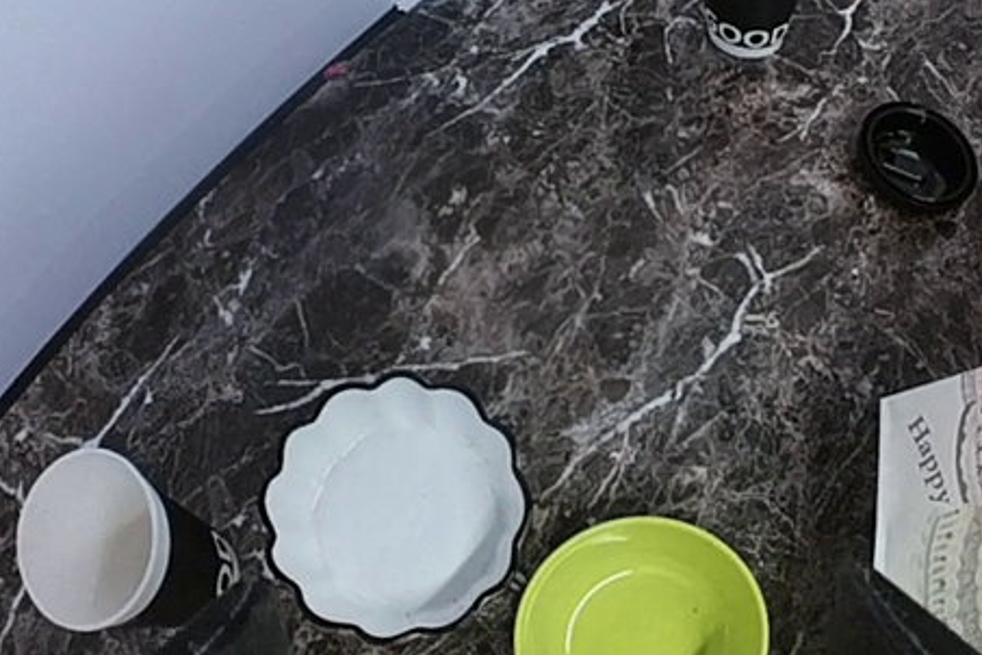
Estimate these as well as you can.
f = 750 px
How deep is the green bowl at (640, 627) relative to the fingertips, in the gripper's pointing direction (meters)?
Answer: It's 0.158 m.
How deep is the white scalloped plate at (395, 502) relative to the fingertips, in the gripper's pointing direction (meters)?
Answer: It's 0.223 m.
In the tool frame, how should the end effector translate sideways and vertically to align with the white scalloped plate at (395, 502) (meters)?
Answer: Shift 0.081 m to the left and 0.201 m down.
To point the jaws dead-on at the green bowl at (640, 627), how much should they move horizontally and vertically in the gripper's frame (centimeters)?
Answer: In gripper coordinates, pointing the fingers straight at the green bowl at (640, 627) calls for a shift of 4.6 cm to the right and 22.5 cm down.
